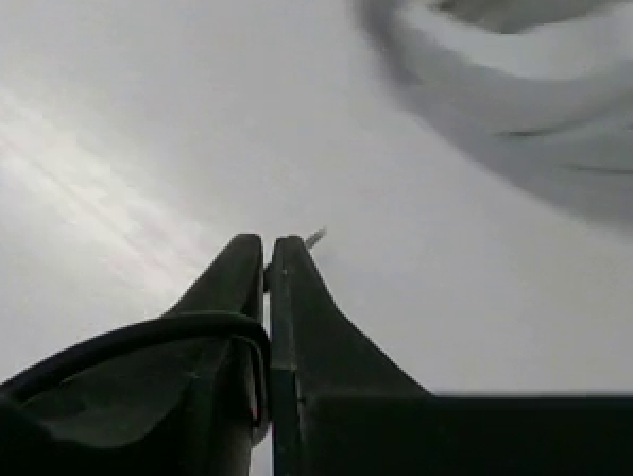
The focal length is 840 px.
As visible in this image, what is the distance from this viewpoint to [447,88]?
296 mm

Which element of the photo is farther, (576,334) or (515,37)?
(576,334)

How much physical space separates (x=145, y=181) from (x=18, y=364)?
8.3 cm

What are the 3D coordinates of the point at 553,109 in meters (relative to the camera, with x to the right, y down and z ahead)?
(0.078, -0.043, 0.273)

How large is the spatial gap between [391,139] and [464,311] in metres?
0.073

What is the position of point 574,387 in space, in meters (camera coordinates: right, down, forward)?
(0.096, 0.055, 0.318)

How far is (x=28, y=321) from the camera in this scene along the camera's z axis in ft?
1.045

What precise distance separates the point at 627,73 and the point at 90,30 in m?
0.215

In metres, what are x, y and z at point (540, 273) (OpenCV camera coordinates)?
(0.086, 0.013, 0.327)

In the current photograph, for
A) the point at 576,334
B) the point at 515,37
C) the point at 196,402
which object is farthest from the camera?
the point at 576,334

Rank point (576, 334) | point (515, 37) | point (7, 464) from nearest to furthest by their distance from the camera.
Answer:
1. point (7, 464)
2. point (515, 37)
3. point (576, 334)

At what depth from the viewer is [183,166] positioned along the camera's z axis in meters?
0.332

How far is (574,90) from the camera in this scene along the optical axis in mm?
263

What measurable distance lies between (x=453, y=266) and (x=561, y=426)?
295mm

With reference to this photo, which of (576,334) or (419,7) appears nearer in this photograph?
(419,7)

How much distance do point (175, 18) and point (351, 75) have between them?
0.079m

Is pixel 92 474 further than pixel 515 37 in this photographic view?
No

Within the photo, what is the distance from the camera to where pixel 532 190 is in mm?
333

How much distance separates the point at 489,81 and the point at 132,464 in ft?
0.825

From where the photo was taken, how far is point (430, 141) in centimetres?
33.7

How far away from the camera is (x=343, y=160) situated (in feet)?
1.096

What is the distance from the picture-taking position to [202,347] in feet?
0.308

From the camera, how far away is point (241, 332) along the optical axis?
3.90 inches
